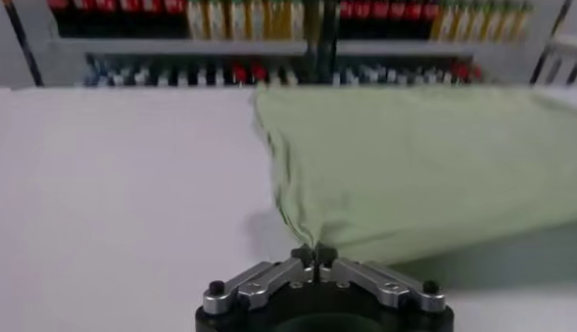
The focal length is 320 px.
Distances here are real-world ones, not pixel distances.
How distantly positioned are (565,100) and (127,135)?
0.762 metres

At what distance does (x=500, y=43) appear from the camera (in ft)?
4.475

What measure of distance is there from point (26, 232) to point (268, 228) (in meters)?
0.213

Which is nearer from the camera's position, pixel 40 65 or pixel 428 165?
pixel 428 165

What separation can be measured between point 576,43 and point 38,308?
164.9cm

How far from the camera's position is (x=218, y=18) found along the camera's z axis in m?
1.155

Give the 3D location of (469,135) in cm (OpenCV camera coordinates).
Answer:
(25.2, -4.2, 44.4)

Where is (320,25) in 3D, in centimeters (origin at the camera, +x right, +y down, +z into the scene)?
(11.3, -48.6, 113.3)

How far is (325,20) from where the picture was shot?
1123mm

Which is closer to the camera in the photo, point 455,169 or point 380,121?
point 455,169

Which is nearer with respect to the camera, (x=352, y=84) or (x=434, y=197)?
(x=434, y=197)

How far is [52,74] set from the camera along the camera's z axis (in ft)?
3.700

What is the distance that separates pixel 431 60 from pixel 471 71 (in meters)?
0.195

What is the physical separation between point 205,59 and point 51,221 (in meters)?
1.239

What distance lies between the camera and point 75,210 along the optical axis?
0.309 meters

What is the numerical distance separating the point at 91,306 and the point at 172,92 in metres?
0.388

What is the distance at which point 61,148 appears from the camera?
0.392 meters

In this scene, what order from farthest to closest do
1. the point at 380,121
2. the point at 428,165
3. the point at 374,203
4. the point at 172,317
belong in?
the point at 380,121
the point at 428,165
the point at 374,203
the point at 172,317

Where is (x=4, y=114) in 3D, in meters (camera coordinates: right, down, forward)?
(-0.391, -0.071, 0.449)

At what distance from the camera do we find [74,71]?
49.22 inches

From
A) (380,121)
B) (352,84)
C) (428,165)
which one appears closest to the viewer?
(428,165)

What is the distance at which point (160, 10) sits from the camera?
1.113m

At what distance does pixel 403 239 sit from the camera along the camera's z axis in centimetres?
27.0
